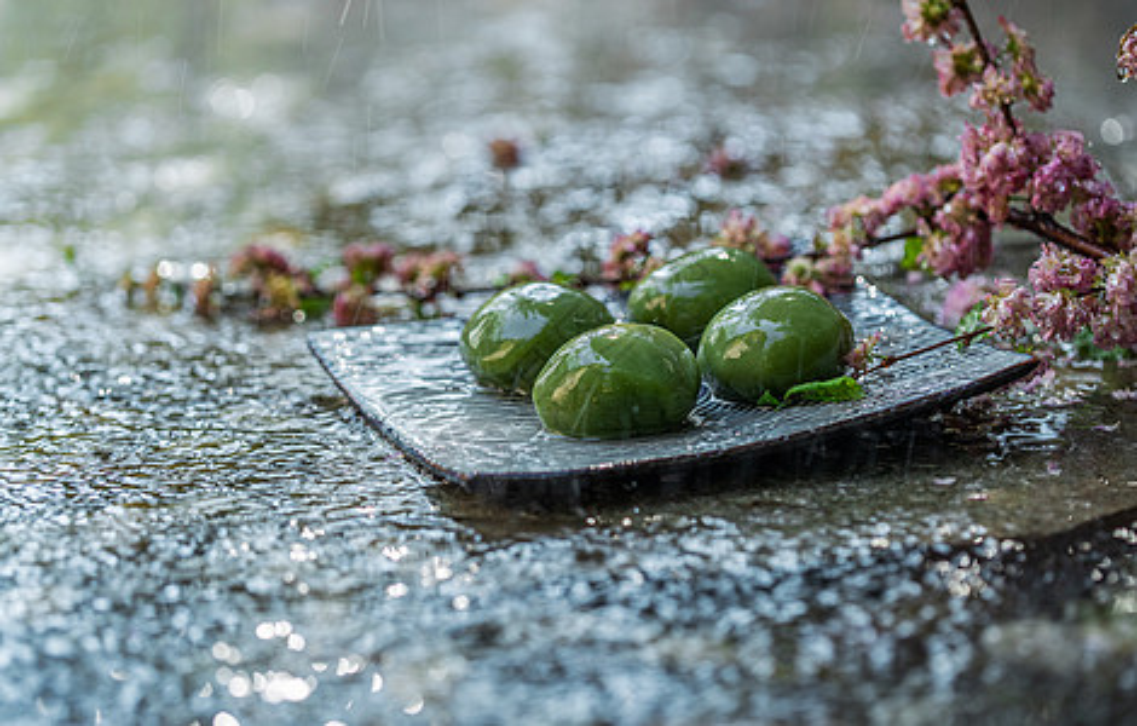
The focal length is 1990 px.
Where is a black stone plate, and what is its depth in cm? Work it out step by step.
Position in the image: (564, 468)
Edge pixels: (368, 417), (1029, 366)
Span in pixels = √((1029 - 368)² + (417 - 366)²) = 663 px
Physical span ≈ 20.9 cm
Distance = focal length × physical span / span in pixels = 1990 × 20.9 / 663 = 62.7 cm
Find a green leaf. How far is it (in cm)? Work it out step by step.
Position in the image: (823, 393)
Edge pixels: (782, 398), (862, 388)
Span in pixels = √((862 - 782)² + (398 - 388)²) = 81 px
Physical span ≈ 2.5 cm
Distance = focal length × physical span / span in pixels = 1990 × 2.5 / 81 = 61.4 cm
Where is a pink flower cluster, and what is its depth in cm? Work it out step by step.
Position in the image: (272, 281)
Edge pixels: (243, 248), (298, 308)
Span in pixels = √((298 - 243)² + (308 - 248)²) = 81 px
Physical span ≈ 3.6 cm
Distance = focal length × physical span / span in pixels = 1990 × 3.6 / 81 = 88.4 cm
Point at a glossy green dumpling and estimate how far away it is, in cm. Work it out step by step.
Position in the image: (618, 383)
Edge pixels: (533, 398), (697, 369)
Span in pixels = √((697 - 533)² + (398 - 369)²) = 167 px
Physical span ≈ 5.2 cm
Distance = focal length × physical span / span in pixels = 1990 × 5.2 / 167 = 62.0 cm
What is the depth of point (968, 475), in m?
0.612
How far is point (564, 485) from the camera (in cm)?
59.8
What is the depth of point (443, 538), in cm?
58.5
